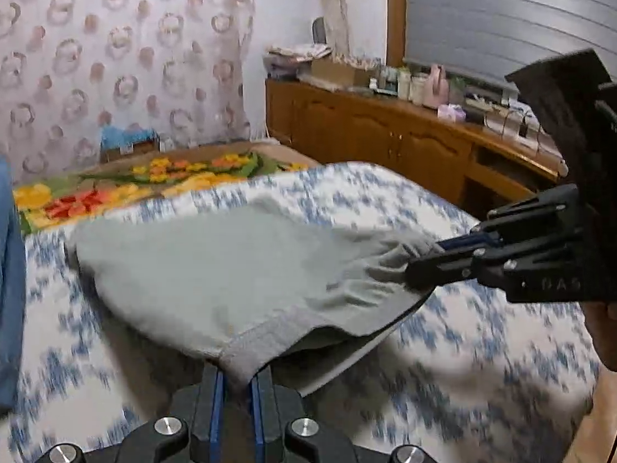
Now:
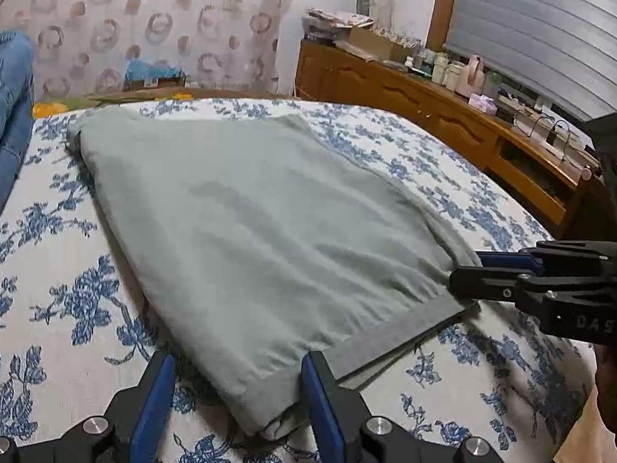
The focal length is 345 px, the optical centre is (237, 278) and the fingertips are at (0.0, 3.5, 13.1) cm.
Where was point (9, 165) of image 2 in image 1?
[15, 312]
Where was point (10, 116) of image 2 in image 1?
[4, 258]
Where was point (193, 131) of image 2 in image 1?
[178, 231]
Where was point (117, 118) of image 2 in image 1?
[106, 229]
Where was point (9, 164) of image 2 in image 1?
[16, 311]
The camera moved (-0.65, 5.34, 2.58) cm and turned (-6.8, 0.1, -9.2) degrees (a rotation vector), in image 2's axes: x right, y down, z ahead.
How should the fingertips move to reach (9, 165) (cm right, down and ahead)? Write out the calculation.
Same point in image 1: (15, 312)
Lens distortion: too large to triangulate
Depth by eye: about 19.8 cm
Right of the camera: about -16.4 cm
Down from the camera: about -8.1 cm
Offset = (right, down, depth) - fingertips = (-16.4, -8.1, 19.8) - (0.0, 3.5, 13.1) = (-16.4, -11.6, 6.7) cm
Would the fingertips close on that exact spot? no
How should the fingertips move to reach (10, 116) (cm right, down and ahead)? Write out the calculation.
Same point in image 1: (4, 258)
Lens distortion: too large to triangulate
Depth by eye: about 21.5 cm
Right of the camera: about -18.7 cm
Down from the camera: about -13.3 cm
Offset = (right, down, depth) - fingertips = (-18.7, -13.3, 21.5) - (0.0, 3.5, 13.1) = (-18.7, -16.8, 8.4) cm
Would the fingertips close on that exact spot? no
